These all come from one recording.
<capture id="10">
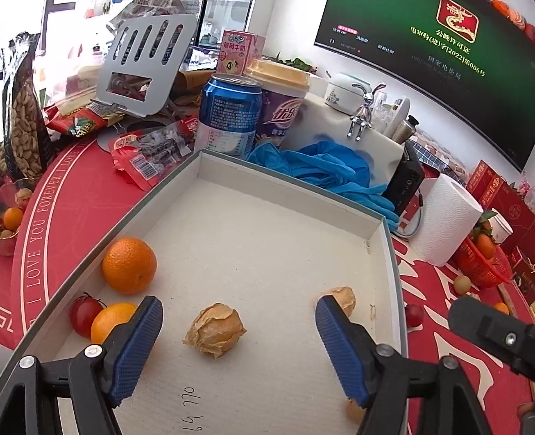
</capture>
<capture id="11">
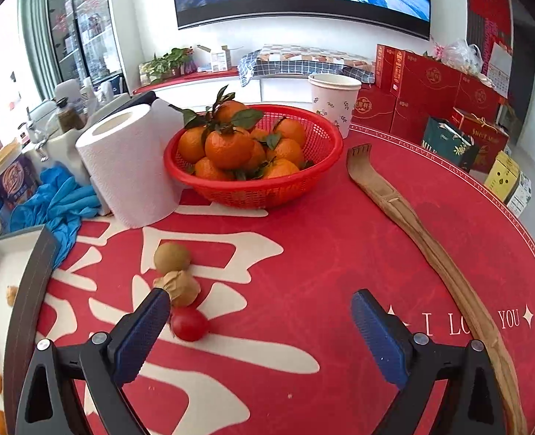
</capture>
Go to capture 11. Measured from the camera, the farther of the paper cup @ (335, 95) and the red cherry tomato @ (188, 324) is the paper cup.
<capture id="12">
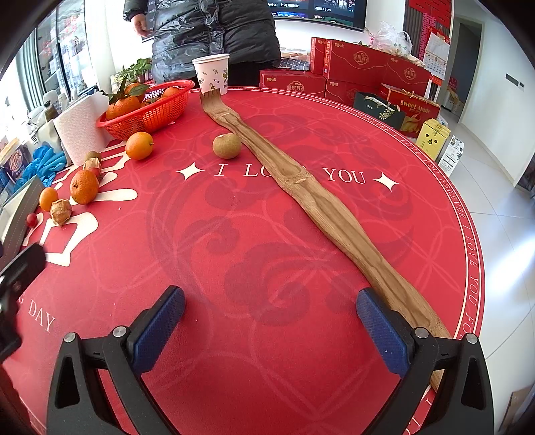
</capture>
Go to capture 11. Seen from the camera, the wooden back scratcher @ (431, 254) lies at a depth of 15.2 centimeters.
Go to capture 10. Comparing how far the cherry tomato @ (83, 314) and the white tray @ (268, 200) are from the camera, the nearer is the cherry tomato.
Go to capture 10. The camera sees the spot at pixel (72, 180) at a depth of 21.2 centimeters.
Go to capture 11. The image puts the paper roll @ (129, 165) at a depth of 15.7 centimeters.
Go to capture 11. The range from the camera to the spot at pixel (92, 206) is 21.1 centimeters.
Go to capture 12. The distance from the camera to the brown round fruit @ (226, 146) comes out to 17.5 centimeters.
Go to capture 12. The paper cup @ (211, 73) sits 28.7 centimeters from the camera.
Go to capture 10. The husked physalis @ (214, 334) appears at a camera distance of 11.7 centimeters.
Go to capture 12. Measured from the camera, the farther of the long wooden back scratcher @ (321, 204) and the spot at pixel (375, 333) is the long wooden back scratcher @ (321, 204).
